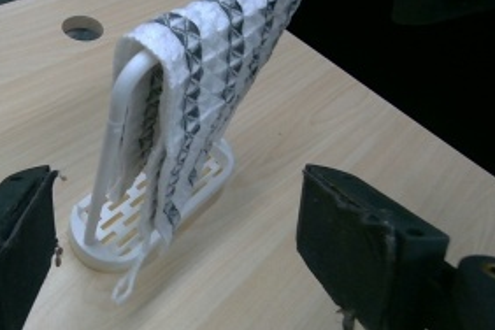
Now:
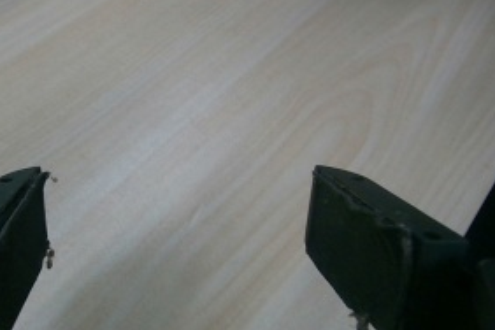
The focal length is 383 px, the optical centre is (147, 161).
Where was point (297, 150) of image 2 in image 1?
out of view
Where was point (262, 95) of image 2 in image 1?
out of view
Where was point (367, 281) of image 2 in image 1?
on the gripper
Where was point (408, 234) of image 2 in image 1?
on the gripper
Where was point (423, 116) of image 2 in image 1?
out of view
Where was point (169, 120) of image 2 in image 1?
out of view
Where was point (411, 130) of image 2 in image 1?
out of view
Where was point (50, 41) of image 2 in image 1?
out of view
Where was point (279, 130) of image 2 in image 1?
out of view
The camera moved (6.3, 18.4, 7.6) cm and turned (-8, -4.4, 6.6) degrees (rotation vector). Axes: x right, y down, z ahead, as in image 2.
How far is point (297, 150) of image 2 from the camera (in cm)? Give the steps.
In image 1: out of view, so can't triangulate
Estimated depth ≈ 16.1 cm
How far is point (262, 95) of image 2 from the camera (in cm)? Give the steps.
In image 1: out of view, so can't triangulate
Estimated depth ≈ 17.4 cm
